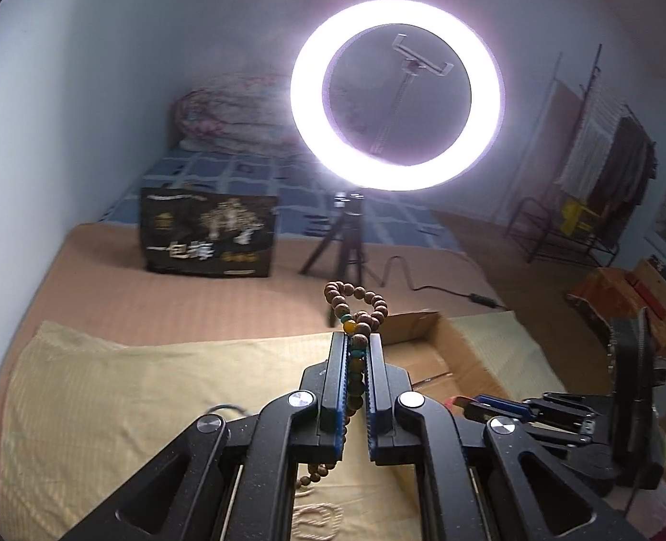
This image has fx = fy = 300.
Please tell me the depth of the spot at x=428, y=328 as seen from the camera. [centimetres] Estimated at 44.7 centimetres.
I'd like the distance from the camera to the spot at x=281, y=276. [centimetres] I'd say 52.1 centimetres.
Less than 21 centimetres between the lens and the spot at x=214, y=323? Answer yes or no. No
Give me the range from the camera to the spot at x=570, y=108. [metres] Looks like 1.473 metres.
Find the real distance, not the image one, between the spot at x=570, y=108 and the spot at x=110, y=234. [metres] Approximately 2.758 metres.
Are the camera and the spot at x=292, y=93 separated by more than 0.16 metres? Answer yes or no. Yes
